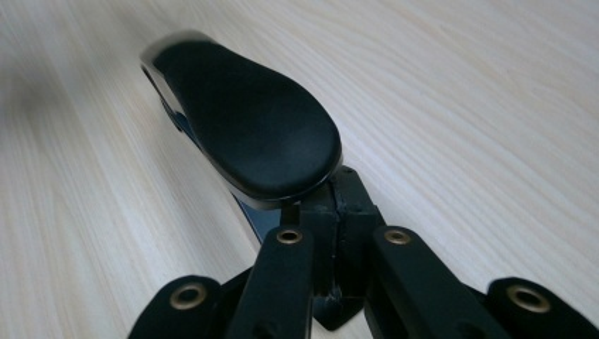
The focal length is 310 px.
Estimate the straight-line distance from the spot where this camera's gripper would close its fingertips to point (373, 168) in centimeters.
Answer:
12.8

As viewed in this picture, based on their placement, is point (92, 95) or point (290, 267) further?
point (92, 95)

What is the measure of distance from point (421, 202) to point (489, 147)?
7.2 centimetres

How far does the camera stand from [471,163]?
0.745 ft

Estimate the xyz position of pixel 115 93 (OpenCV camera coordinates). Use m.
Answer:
(-0.173, -0.071, 0.287)

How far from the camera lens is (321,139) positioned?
0.322 feet

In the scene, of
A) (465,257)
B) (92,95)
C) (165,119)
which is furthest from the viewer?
(92,95)

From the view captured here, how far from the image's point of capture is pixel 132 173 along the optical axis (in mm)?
247

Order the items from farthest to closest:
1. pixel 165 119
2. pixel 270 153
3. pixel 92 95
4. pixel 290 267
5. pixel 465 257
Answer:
pixel 92 95 > pixel 165 119 > pixel 465 257 > pixel 270 153 > pixel 290 267

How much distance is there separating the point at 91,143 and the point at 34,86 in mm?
106

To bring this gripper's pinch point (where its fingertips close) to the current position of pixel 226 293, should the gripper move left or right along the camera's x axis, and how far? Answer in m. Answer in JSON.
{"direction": "left", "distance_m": 0.024}

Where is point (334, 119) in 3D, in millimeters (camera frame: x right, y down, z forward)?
(29, -41, 254)

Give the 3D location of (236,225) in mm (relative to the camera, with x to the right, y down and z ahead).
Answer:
(-45, 40, 221)

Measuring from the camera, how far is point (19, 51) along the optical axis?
325mm

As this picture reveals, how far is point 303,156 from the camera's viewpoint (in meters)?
0.094

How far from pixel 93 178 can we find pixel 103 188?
0.015 m

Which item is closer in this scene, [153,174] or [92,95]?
[153,174]

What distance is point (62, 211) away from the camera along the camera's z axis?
0.779 ft

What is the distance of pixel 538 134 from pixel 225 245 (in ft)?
0.816

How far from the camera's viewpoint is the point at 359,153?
0.782 ft

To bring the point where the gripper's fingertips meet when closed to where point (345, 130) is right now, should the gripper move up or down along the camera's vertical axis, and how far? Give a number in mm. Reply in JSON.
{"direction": "up", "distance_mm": 38}

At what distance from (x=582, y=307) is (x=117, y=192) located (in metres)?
0.322

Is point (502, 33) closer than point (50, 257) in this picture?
No

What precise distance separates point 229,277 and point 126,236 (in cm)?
8.5

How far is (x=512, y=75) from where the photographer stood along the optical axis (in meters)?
0.259

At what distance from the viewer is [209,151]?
101 millimetres

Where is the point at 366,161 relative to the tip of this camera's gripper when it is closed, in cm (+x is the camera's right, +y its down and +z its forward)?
(4.3, -1.2, 12.2)
